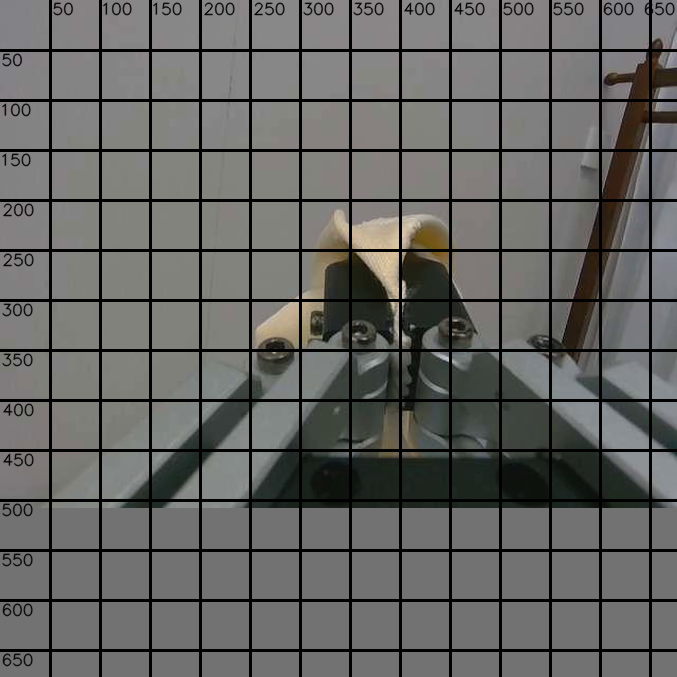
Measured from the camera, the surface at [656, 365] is 116.9 centimeters away.
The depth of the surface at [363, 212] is 59.1 centimeters.
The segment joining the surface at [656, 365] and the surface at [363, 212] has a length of 109.7 centimeters.
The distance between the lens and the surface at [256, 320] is 53.0 centimeters.
